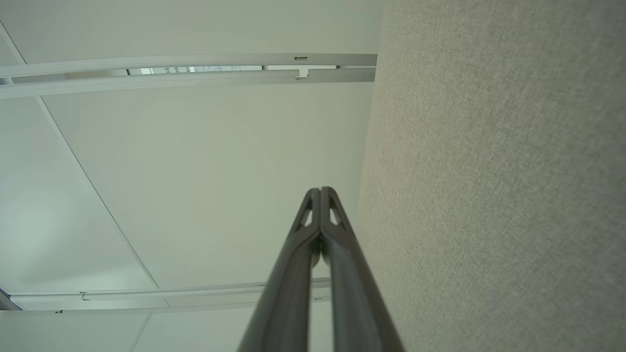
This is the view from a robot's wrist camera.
The distance from the camera to the surface at (482, 245) is 17 centimeters.
distance from the surface at (156, 333) to the surface at (573, 112) is roughly 153 centimeters
The camera is separated from the surface at (573, 112) by 11 centimeters.
